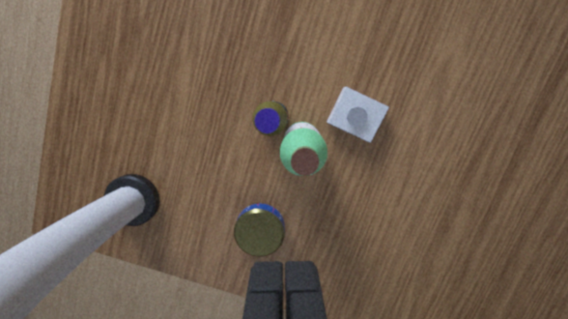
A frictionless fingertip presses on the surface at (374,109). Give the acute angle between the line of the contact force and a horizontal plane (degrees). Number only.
90
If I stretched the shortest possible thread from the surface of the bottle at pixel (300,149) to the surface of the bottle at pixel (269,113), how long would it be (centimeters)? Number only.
0.7
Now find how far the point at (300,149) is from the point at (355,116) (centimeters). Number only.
17.0
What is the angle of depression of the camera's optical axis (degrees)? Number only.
78
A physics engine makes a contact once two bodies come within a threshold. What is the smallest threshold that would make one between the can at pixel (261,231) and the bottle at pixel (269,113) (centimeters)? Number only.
12.7
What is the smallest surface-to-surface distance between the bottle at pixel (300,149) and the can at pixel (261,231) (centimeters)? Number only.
9.5
